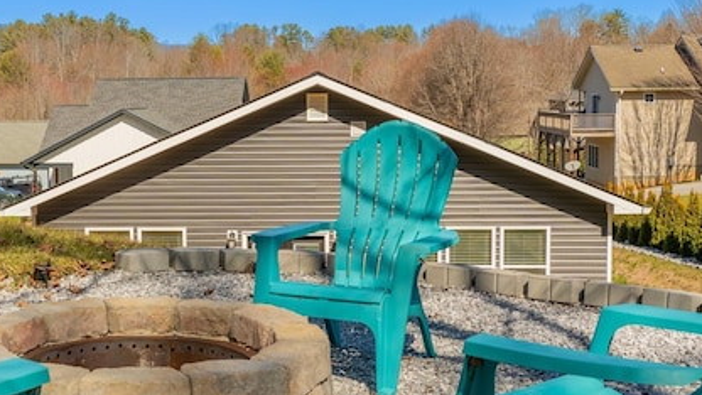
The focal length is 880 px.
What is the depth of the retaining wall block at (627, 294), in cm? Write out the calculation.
Opposite edges: (608, 293), (641, 296)
Real size ≈ 21.4 cm
Size in the image = √((641 − 608)² + (296 − 293)²) = 33 px
Depth = focal length × real size ÷ size in the image = 880 × 21.4 ÷ 33 = 570.7 cm
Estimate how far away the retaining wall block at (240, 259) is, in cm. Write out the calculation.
Opposite edges: (221, 260), (255, 260)
Real size ≈ 25.0 cm
Size in the image = 255 − 221 = 34 px
Depth = focal length × real size ÷ size in the image = 880 × 25.0 ÷ 34 = 647.1 cm
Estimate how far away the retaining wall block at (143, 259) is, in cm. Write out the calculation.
Opposite edges: (115, 260), (169, 260)
Real size ≈ 40.1 cm
Size in the image = 169 − 115 = 54 px
Depth = focal length × real size ÷ size in the image = 880 × 40.1 ÷ 54 = 653.5 cm
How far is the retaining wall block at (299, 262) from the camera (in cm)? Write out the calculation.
Opposite edges: (279, 262), (326, 263)
Real size ≈ 35.9 cm
Size in the image = √((326 − 279)² + (263 − 262)²) = 47 px
Depth = focal length × real size ÷ size in the image = 880 × 35.9 ÷ 47 = 672.2 cm
